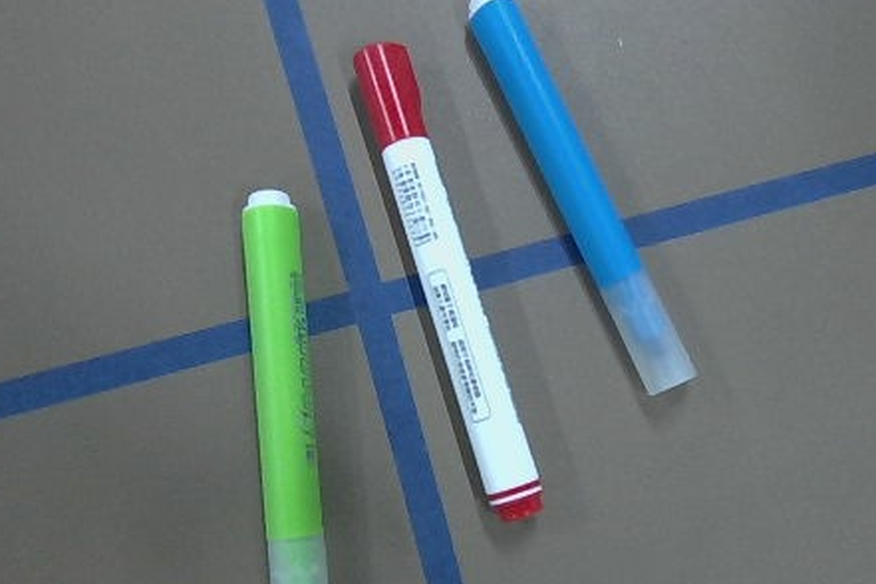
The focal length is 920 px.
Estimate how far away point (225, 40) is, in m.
0.281
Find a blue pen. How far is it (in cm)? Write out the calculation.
Position in the image: (497, 22)
Edges: (554, 199), (599, 178)
Span in pixels = √((599 − 554)² + (199 − 178)²) = 50 px
True span ≈ 1.5 cm
Distance from the camera = focal length × true span / span in pixels = 920 × 1.5 / 50 = 27.6 cm
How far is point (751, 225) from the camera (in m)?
0.288
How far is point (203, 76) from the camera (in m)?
0.278
